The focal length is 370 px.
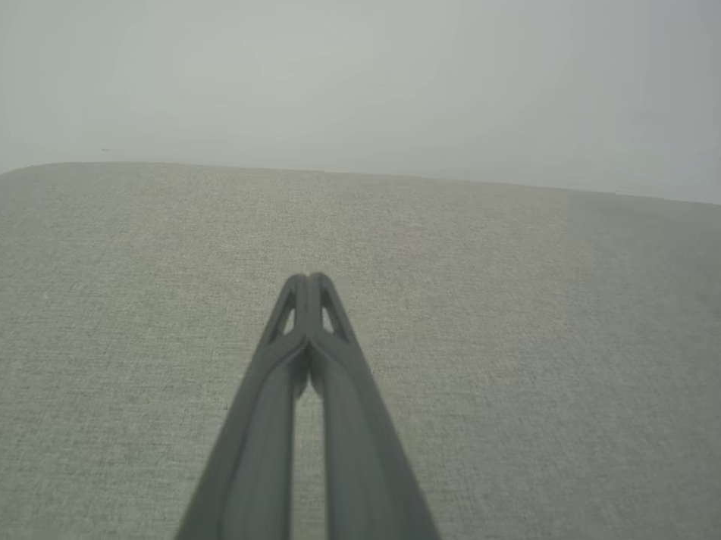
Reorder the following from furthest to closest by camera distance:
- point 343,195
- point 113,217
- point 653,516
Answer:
point 343,195
point 113,217
point 653,516

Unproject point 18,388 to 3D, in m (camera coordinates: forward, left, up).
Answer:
(0.174, 0.179, -0.063)

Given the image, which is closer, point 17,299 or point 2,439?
point 2,439

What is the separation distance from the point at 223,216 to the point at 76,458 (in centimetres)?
21.7

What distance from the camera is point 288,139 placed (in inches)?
24.06

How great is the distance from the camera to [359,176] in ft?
1.509

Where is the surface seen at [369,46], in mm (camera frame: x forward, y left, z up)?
(538, -13, 332)

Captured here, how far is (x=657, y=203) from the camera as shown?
49.6cm

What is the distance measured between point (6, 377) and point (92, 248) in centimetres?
12.0

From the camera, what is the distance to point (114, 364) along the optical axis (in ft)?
0.633

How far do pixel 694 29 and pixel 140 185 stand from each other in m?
0.816

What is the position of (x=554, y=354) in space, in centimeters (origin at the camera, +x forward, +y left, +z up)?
(24.8, -12.2, -5.4)

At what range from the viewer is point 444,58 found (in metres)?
0.559

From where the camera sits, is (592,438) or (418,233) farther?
(418,233)

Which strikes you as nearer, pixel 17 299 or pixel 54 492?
pixel 54 492

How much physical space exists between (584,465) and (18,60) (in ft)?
2.719

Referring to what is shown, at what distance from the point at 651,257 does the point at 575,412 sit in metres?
0.224

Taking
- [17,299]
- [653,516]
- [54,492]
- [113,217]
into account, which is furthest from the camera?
[113,217]

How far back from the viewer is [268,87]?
55.8 cm

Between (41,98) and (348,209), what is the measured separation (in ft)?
1.906

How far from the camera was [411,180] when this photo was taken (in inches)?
18.27

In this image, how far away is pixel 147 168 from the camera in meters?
0.411

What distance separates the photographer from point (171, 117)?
57.4 centimetres
